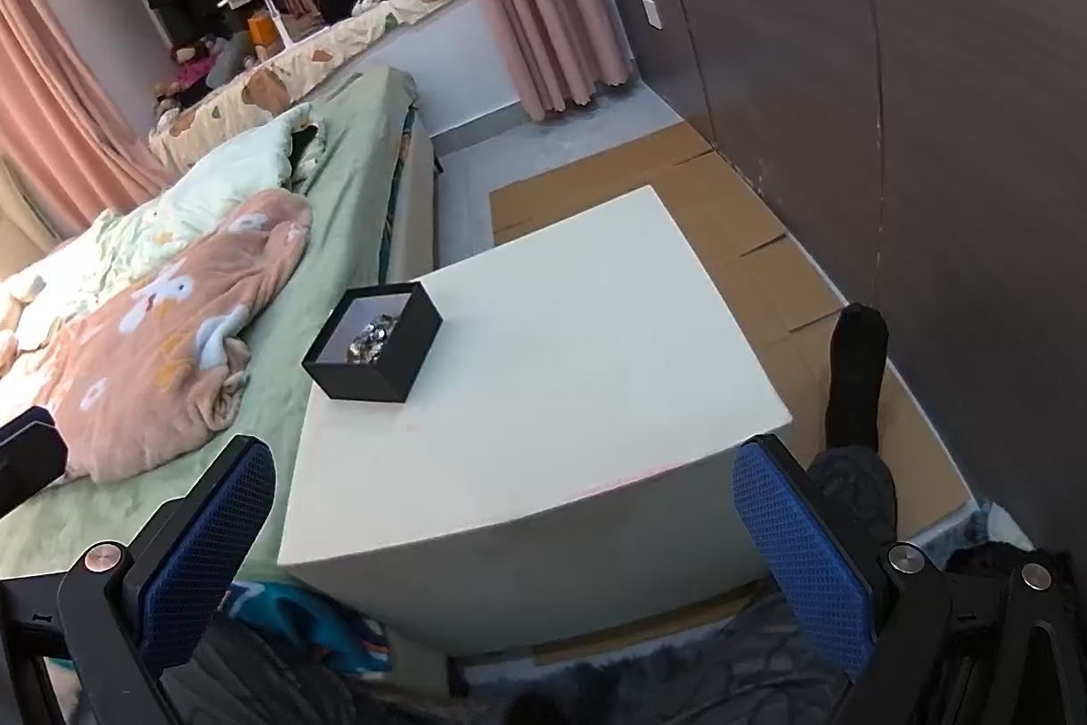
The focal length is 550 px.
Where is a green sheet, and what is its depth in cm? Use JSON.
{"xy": [88, 509], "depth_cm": 57.6}
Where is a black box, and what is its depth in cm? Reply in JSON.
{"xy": [385, 380], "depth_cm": 49.8}
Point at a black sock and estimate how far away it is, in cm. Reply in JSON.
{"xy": [860, 336], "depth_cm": 64.2}
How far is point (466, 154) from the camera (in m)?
2.03
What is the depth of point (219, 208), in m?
1.06
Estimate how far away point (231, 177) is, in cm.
110.8
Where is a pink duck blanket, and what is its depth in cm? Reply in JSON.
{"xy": [143, 376], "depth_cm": 61.3}
